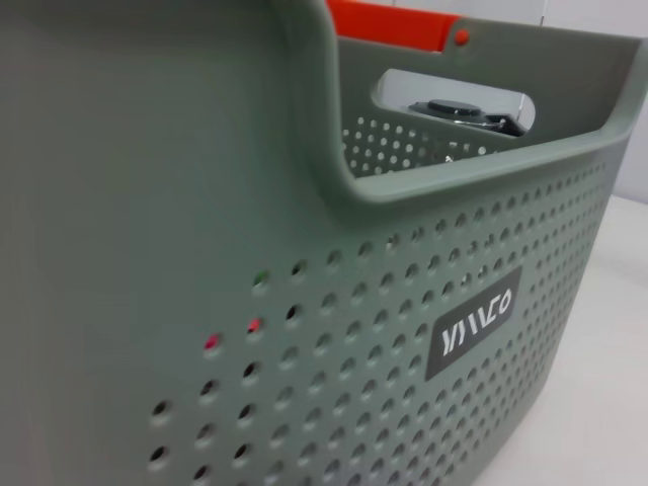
[INFO] farthest of the point at x=390, y=424 and the point at x=645, y=371: the point at x=645, y=371
[INFO] the point at x=180, y=441 distance to camera: 11.5 cm
[INFO] distance camera to the point at x=587, y=351: 41.1 cm
